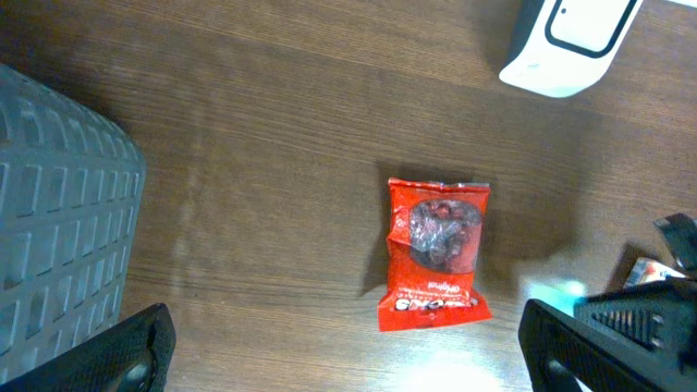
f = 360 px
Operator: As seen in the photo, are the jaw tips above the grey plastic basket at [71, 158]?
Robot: No.
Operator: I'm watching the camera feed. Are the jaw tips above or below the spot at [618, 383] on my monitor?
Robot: In the photo, the jaw tips are above the spot at [618, 383].
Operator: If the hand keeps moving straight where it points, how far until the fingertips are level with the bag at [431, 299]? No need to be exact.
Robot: About 21 cm along the axis.
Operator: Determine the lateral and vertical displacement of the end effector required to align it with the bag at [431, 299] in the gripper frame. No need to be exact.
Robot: It's 8 cm right and 18 cm down.
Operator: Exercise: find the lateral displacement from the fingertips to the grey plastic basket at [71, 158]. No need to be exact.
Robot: 16 cm left, roughly.
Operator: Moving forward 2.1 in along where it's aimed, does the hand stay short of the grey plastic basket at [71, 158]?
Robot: Yes.
